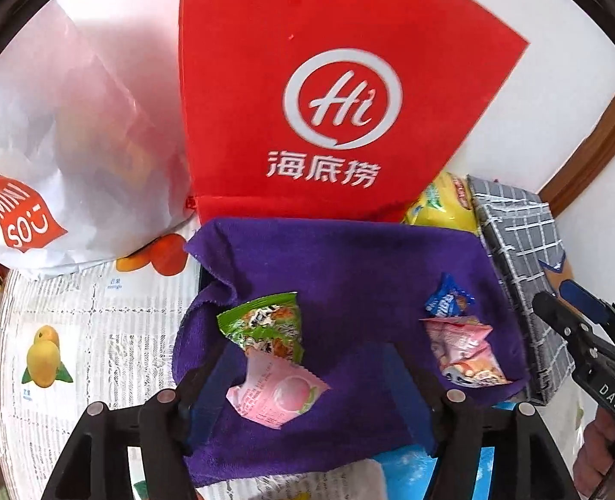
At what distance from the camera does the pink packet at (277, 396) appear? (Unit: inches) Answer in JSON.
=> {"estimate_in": 5.6}
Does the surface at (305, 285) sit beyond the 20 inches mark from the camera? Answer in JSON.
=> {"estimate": false}
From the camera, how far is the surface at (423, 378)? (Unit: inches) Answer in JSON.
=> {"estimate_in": 3.0}
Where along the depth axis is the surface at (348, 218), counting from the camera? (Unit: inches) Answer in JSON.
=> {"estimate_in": 10.7}
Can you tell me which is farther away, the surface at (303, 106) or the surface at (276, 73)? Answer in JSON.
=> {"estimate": "surface at (303, 106)"}
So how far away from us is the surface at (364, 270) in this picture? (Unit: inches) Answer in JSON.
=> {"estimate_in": 10.5}
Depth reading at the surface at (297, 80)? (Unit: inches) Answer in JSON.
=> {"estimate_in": 5.8}
